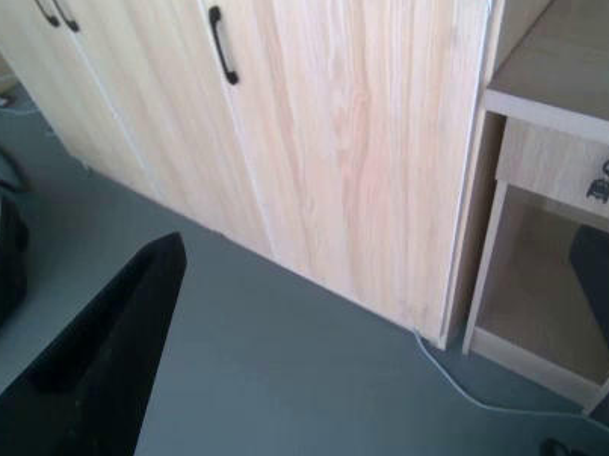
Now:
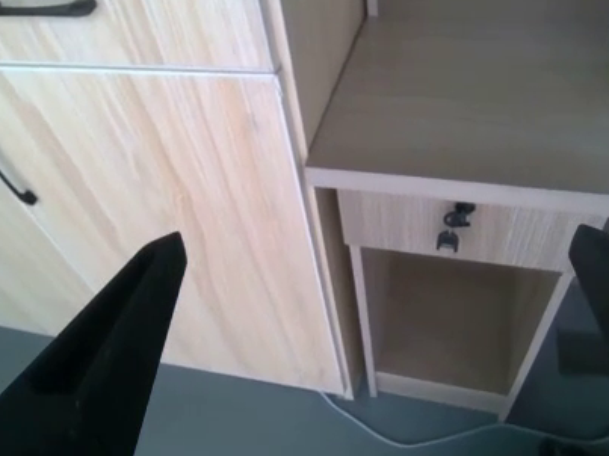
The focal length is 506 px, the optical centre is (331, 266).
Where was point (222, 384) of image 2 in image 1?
[327, 302]
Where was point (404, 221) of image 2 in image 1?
[562, 162]
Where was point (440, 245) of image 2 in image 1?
[591, 193]
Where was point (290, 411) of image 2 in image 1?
[382, 342]
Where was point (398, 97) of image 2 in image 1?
[590, 47]
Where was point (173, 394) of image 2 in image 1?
[282, 298]
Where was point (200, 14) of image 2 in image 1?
out of view
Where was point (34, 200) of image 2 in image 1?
[235, 81]
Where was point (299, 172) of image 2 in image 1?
[479, 93]
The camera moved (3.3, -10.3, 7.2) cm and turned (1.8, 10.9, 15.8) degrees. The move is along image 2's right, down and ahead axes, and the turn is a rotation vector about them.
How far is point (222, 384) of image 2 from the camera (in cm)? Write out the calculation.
In image 1: (327, 302)
Lens distortion: small
With the camera's turn undone = (327, 302) rotated by (-1.8, -10.9, -15.8) degrees = (243, 332)
Disparity in y = 332 - 384 = -52 px
Pixels from centre = 332 - 266 = 66 px
Depth = (focal length · move down - pixels from centre · move ahead) / disparity = (506 · (-10.3) - 66 · 7.2) / (-52) = (-5211.8 - 475.2) / (-52) = -5687 / (-52) = 109.4 cm
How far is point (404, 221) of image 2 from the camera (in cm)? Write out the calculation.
In image 1: (562, 162)
Lens distortion: small
With the camera's turn undone = (562, 162) rotated by (-1.8, -10.9, -15.8) degrees = (422, 142)
Disparity in y = 142 - 221 = -79 px
Pixels from centre = 142 - 266 = -124 px
Depth = (focal length · move down - pixels from centre · move ahead) / disparity = (506 · (-10.3) - (-124) · 7.2) / (-79) = (-5211.8 - (-892.8)) / (-79) = -4319 / (-79) = 54.7 cm
